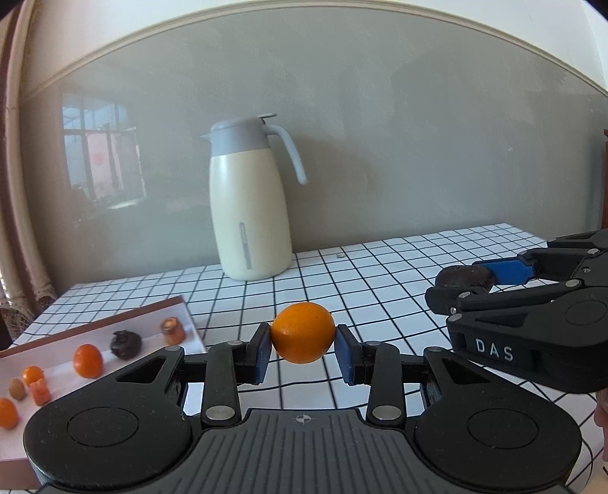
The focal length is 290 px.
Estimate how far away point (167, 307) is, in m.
0.350
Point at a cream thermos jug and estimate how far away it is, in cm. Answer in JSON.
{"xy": [246, 187], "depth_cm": 43.2}
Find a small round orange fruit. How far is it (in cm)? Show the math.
Location: (303, 331)
Edge pixels: (279, 355), (325, 309)
Size in pixels = sqrt((325 - 279)^2 + (355 - 309)^2) = 65 px
Physical size ≈ 3.4 cm
Depth = focal length * physical size / size in pixels = 290 * 3.4 / 65 = 15.2 cm
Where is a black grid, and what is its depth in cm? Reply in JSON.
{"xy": [372, 285], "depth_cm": 42.8}
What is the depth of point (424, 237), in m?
0.600
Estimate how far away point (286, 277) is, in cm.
48.8
